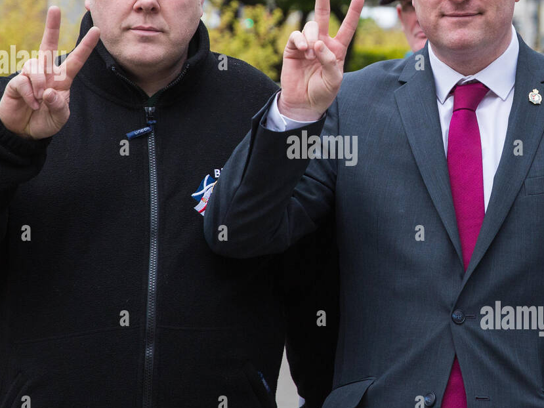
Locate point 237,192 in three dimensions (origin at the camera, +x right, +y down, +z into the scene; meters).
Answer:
(-0.08, -0.03, 2.38)

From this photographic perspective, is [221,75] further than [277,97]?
Yes

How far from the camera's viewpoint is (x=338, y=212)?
8.52ft

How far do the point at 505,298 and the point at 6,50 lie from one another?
31.8 ft

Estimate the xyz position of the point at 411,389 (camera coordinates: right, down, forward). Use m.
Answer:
(0.34, 0.45, 2.47)

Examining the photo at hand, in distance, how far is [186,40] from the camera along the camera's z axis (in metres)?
2.70

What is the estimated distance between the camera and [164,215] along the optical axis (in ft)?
8.71

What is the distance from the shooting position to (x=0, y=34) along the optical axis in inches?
471

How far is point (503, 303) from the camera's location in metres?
2.43

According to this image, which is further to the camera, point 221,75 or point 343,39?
point 221,75

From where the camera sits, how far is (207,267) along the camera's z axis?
2.66m

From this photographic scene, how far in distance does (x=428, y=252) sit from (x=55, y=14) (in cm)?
106

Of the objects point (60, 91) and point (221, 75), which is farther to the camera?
point (221, 75)

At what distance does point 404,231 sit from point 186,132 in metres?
0.66

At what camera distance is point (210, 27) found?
11941 millimetres

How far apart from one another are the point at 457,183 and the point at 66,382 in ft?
3.68

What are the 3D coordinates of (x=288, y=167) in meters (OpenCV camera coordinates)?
(0.04, -0.09, 2.36)

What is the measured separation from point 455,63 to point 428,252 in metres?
0.52

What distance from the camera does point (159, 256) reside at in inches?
104

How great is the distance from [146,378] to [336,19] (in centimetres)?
1822

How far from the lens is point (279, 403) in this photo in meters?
5.81
